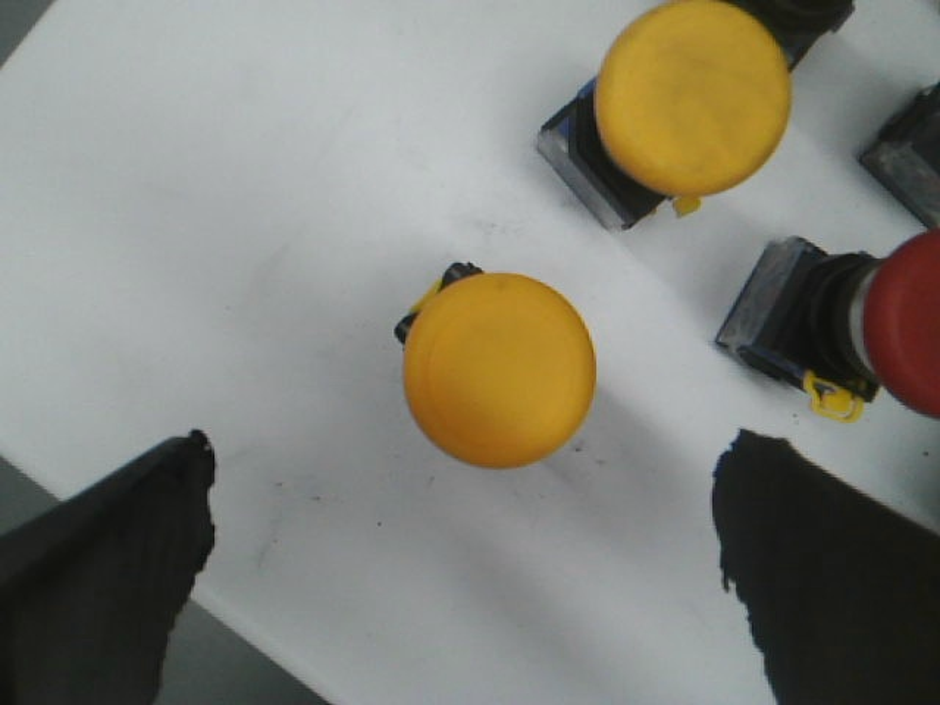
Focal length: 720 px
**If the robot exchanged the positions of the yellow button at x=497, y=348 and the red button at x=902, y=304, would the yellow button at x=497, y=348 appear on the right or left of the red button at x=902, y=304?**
right

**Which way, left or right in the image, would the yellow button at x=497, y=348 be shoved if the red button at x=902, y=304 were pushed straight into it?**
left

